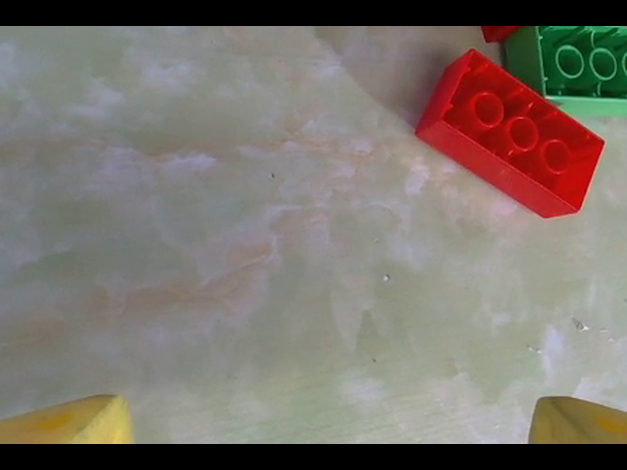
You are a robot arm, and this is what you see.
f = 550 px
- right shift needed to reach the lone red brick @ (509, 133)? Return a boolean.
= True
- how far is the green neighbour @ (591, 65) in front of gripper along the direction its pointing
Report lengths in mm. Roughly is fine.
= 146
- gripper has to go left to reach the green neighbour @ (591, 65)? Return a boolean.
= False
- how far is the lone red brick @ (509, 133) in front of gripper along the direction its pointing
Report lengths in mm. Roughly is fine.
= 124
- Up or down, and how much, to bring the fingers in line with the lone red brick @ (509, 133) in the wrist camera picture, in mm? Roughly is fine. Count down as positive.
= -1
